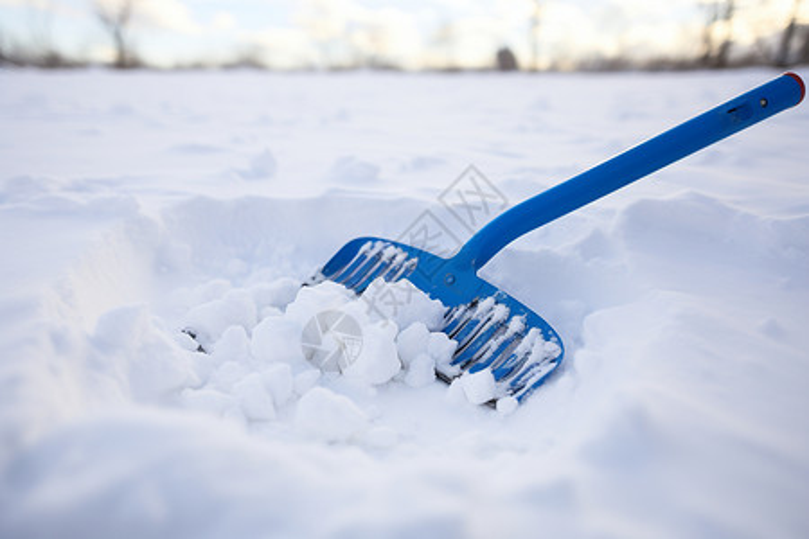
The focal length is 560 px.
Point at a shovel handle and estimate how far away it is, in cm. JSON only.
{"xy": [633, 167], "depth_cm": 68.0}
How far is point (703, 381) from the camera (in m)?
0.530
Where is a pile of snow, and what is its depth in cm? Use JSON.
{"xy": [308, 354], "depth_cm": 67.4}
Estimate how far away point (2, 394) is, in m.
0.457
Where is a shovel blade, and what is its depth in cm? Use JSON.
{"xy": [464, 315], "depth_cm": 73.6}
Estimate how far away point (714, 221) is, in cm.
79.6
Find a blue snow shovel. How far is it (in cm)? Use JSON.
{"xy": [493, 308], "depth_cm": 72.9}
